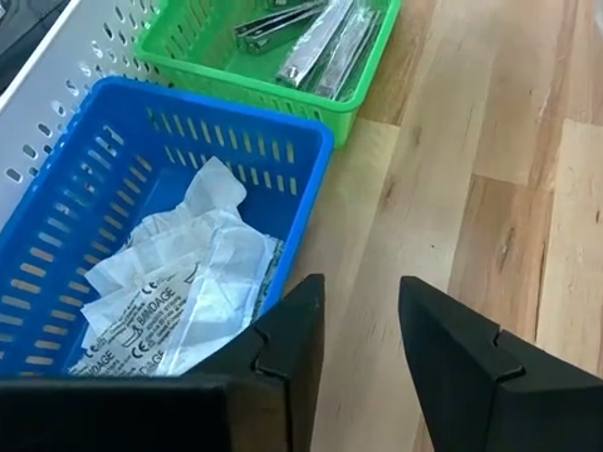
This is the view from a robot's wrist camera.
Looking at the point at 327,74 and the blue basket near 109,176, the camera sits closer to the blue basket near 109,176.
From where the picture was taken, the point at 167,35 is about 207 millimeters away.
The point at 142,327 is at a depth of 186 millimeters.
